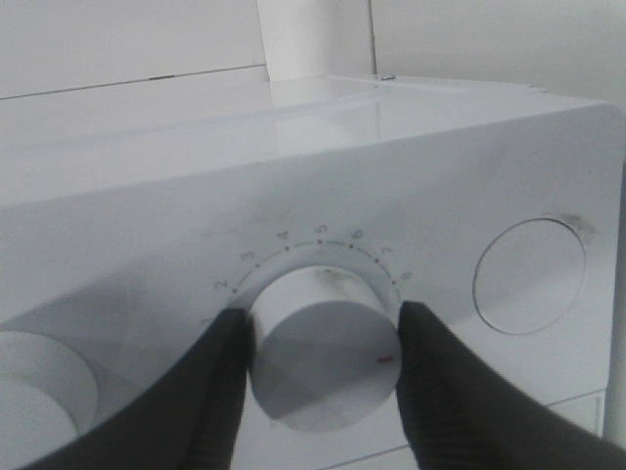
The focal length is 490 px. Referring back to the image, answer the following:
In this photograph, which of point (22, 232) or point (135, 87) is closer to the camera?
point (22, 232)

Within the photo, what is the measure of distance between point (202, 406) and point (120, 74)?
0.782 meters

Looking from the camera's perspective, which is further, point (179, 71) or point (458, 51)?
point (179, 71)

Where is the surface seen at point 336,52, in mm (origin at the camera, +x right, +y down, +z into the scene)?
(23, -160, 479)

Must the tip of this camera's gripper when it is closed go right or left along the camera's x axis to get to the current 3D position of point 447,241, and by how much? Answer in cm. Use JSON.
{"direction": "right", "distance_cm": 3.5}

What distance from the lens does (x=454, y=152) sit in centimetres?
12.3

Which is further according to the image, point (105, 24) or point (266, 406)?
point (105, 24)

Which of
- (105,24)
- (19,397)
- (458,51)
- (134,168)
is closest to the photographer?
(19,397)

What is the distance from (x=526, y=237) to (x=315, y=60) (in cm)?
46.8

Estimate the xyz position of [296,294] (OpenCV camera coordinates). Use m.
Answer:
(-0.004, 0.018, 0.111)

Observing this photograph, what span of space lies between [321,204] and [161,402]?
60 mm

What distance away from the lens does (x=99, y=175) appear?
12.0cm

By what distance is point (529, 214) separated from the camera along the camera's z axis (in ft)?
0.430

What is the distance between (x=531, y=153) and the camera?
0.127m

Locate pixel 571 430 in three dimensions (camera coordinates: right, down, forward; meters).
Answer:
(0.038, 0.032, 0.073)

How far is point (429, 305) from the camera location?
133 millimetres

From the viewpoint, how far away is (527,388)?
5.82 inches

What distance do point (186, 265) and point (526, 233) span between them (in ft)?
0.293

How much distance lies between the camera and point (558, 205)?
0.432ft

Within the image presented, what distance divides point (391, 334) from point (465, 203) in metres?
0.041

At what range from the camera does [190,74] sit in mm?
789

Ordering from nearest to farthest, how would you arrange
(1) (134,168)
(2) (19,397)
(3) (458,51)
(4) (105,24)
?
1. (2) (19,397)
2. (1) (134,168)
3. (3) (458,51)
4. (4) (105,24)

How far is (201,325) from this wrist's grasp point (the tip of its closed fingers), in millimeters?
28

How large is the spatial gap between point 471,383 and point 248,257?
5.8 cm

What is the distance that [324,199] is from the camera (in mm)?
119

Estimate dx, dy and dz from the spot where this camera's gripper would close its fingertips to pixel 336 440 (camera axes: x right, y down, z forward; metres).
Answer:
(0.007, 0.032, 0.020)

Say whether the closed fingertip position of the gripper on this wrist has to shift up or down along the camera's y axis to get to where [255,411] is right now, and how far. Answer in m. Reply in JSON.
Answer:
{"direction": "down", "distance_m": 0.021}
